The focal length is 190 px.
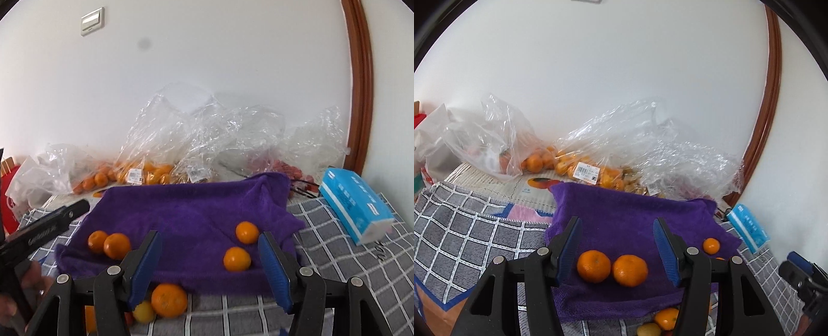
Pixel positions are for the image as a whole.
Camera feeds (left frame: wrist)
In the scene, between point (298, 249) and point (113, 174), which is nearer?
point (298, 249)

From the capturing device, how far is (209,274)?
0.592ft

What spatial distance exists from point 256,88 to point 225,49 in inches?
5.21

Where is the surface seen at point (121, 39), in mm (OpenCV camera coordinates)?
(-239, -375, 393)

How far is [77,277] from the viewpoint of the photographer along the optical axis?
195 mm

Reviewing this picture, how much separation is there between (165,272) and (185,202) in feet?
0.598

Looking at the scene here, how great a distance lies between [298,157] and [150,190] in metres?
0.354

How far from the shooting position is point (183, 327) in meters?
0.145

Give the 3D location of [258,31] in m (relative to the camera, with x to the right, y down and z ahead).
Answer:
(0.131, -0.366, 0.379)

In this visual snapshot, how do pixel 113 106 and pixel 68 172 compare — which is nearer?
pixel 68 172

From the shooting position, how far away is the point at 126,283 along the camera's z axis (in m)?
0.060

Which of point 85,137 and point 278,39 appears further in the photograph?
point 85,137

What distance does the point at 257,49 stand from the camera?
0.402m

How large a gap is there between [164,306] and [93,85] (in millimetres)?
581

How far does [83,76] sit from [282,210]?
63.7 centimetres

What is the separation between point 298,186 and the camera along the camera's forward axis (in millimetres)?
364

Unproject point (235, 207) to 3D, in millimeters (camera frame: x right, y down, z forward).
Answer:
(53, 73, 336)

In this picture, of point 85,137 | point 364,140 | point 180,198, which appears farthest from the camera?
point 85,137

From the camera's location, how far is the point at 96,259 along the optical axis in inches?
8.84

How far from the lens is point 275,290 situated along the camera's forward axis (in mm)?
68

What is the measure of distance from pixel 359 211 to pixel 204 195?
0.933ft

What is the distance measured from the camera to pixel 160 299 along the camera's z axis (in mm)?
159

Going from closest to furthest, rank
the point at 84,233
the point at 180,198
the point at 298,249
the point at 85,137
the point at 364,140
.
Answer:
1. the point at 298,249
2. the point at 84,233
3. the point at 180,198
4. the point at 364,140
5. the point at 85,137
